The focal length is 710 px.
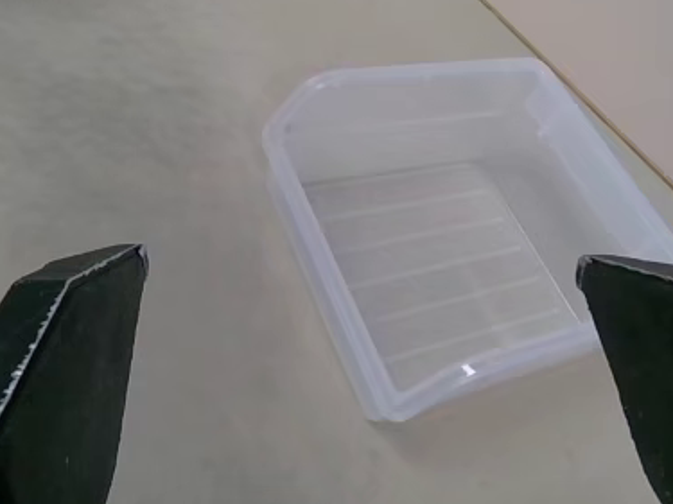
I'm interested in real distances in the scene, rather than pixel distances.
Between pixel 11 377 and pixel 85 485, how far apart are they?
0.020 meters

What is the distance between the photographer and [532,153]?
276 millimetres

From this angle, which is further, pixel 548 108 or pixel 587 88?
pixel 587 88

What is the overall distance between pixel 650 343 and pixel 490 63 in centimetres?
17.8

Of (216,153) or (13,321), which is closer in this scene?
(13,321)

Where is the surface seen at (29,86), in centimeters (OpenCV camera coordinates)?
(-10.4, -5.6, 23.3)

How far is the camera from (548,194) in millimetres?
275

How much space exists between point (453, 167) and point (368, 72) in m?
0.069

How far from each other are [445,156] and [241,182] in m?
0.083

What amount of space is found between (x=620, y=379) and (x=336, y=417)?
4.61 inches

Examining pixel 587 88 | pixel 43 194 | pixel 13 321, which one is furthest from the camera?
pixel 587 88

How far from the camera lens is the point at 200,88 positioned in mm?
258

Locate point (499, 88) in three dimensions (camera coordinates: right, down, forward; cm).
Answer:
(5.9, -5.9, 25.5)

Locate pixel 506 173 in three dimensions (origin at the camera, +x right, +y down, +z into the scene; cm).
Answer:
(6.8, -3.1, 28.4)

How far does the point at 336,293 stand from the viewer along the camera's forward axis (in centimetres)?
20.8

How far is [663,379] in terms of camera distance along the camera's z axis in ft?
0.280

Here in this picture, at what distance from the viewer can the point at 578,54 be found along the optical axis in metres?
0.356

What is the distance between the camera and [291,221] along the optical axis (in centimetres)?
22.8

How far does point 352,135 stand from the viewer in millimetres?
240

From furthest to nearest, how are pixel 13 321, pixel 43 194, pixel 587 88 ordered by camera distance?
1. pixel 587 88
2. pixel 43 194
3. pixel 13 321

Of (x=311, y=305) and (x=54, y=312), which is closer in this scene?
(x=54, y=312)

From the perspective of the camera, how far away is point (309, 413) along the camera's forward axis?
7.93 inches

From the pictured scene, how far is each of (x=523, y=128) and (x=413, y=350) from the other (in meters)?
0.103
